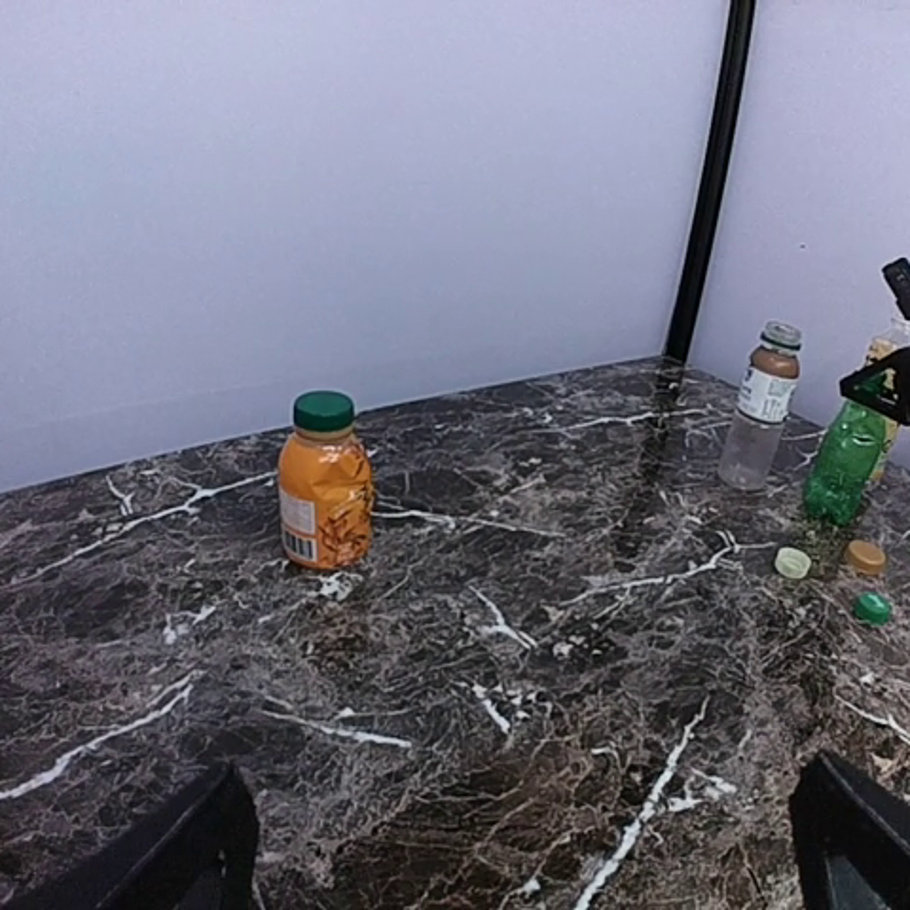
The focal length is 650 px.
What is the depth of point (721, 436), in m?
0.751
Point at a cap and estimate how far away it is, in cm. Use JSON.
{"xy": [323, 412], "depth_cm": 39.9}
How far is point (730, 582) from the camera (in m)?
0.492
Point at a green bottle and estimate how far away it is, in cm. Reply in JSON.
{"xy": [854, 444], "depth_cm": 55.8}
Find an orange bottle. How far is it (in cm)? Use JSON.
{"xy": [327, 493], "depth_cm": 41.0}
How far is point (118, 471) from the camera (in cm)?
50.9
